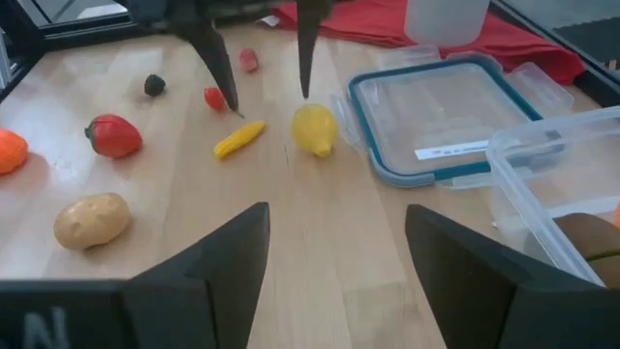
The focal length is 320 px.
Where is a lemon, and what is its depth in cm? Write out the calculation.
Pixel: (313, 125)
Edges: (291, 122), (335, 135)
Apparent size = √((335 - 291)² + (135 - 122)²) = 46 px
Real size ≈ 4.3 cm
Depth = focal length · real size / apparent size = 320 · 4.3 / 46 = 29.9 cm
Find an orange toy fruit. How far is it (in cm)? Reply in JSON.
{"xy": [15, 155], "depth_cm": 33.4}
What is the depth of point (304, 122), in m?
0.289
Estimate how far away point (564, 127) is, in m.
0.211
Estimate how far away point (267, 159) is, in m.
0.313
